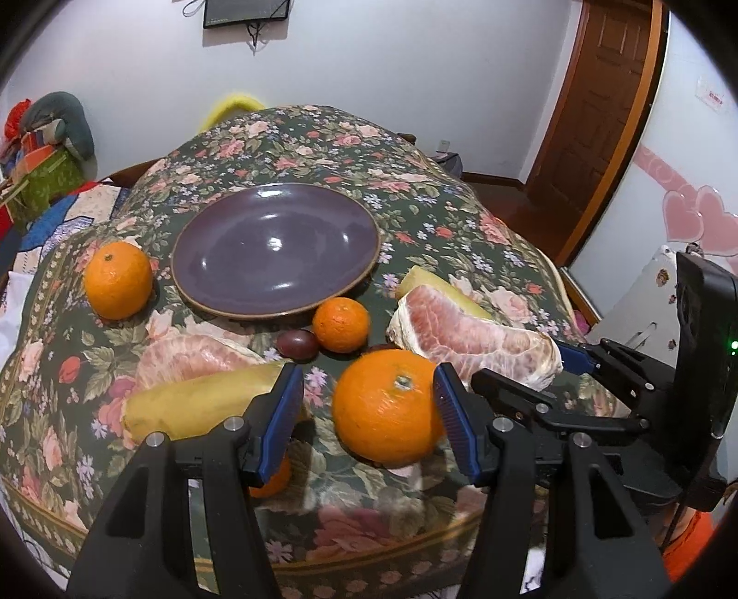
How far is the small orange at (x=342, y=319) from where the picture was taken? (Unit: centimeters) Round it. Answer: 17 cm
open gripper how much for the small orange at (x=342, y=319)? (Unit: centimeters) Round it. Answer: 4 cm
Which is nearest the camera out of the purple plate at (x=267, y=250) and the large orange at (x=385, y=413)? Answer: the large orange
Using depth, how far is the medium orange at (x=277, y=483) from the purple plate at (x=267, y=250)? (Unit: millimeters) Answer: 196 mm
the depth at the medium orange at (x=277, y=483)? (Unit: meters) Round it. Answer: 0.11 m
